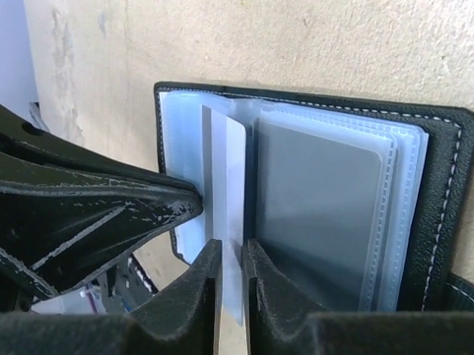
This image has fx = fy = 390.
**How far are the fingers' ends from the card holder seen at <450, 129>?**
0.086 m

